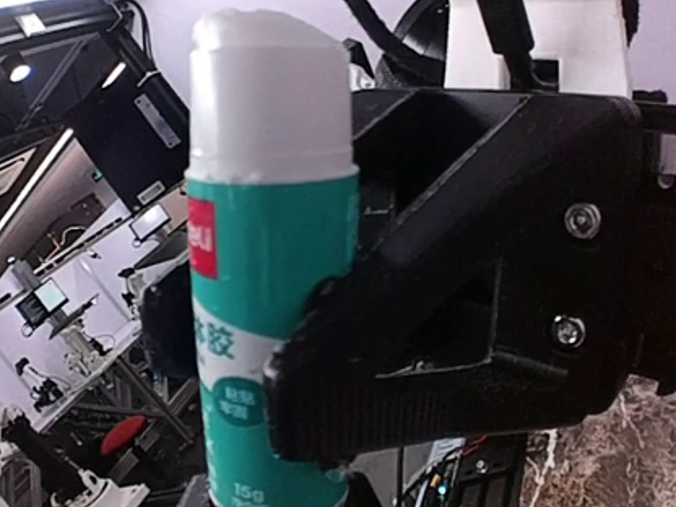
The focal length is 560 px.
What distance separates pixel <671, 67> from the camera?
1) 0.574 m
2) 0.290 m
1
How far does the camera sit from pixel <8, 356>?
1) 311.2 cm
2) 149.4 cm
1
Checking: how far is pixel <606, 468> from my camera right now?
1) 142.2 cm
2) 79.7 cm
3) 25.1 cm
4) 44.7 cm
4
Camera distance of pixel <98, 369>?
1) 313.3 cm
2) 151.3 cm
1
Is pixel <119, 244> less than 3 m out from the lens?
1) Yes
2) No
2
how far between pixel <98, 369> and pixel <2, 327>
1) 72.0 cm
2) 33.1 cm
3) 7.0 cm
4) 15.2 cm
1
